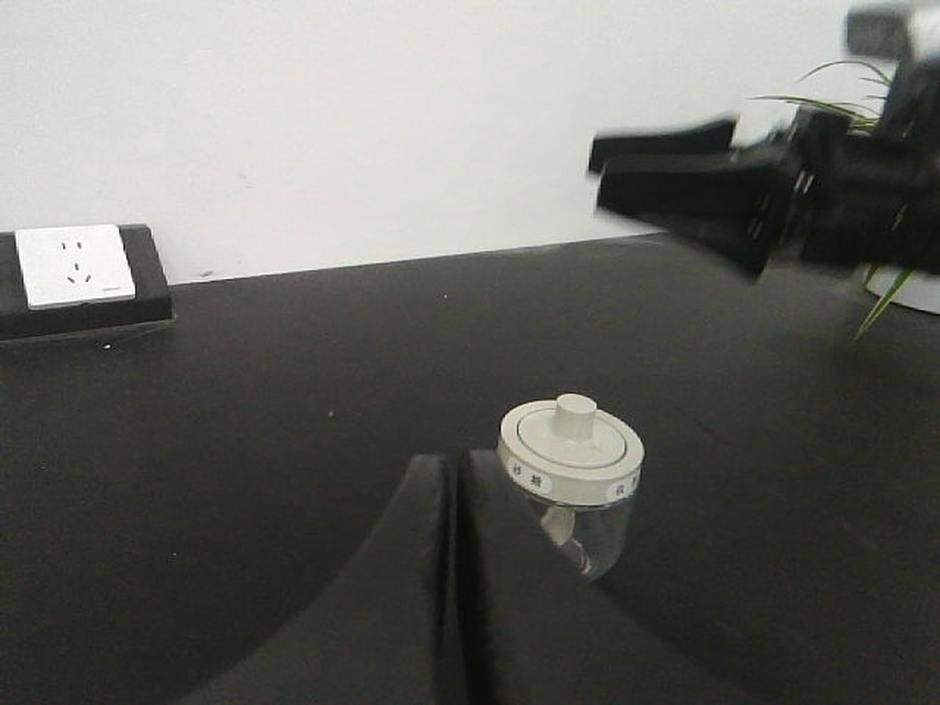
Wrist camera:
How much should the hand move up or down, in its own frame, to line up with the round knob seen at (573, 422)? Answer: down 0.120 meters
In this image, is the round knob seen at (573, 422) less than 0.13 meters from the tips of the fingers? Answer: nope
